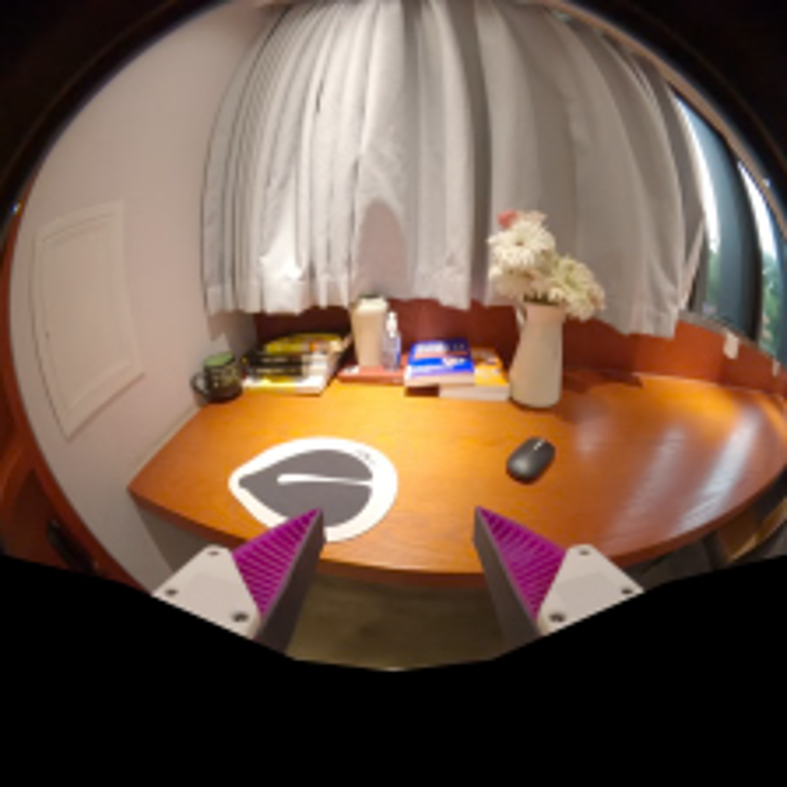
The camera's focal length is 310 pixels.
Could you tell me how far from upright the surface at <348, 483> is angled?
89 degrees
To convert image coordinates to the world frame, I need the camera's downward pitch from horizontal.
29 degrees
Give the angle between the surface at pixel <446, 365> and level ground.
6 degrees
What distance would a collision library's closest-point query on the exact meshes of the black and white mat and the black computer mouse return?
17 centimetres
